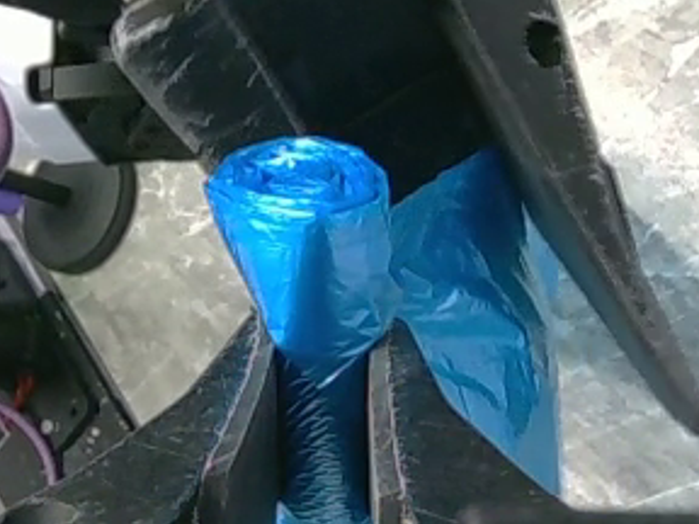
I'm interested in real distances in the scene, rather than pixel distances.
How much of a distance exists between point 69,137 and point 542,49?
195 mm

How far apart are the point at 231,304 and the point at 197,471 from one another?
1.872ft

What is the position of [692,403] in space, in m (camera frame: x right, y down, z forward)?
(0.066, 0.027, 0.185)

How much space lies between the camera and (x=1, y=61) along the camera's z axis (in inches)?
12.22

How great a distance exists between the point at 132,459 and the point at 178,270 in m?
0.604

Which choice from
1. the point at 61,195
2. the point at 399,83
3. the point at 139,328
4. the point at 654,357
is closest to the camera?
the point at 654,357

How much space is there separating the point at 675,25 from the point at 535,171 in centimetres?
38.5

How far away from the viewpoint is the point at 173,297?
684 millimetres

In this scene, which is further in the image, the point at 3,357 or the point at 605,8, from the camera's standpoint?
the point at 3,357

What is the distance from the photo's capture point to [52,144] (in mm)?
332

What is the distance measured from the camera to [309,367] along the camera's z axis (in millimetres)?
127

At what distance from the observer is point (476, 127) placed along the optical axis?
21.8cm

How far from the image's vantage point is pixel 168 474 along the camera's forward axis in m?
0.087

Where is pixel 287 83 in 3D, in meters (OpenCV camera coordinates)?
(-0.012, -0.035, 0.186)

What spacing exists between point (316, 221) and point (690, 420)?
105 millimetres

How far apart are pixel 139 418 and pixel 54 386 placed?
86 mm

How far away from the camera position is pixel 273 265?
0.405ft

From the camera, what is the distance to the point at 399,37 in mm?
197

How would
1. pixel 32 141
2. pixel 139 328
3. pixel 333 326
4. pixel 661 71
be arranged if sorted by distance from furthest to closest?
pixel 139 328, pixel 661 71, pixel 32 141, pixel 333 326

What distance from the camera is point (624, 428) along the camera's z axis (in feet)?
1.624

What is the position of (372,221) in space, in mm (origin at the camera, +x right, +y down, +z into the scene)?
(3, -5, 124)

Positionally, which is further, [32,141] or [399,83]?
[32,141]
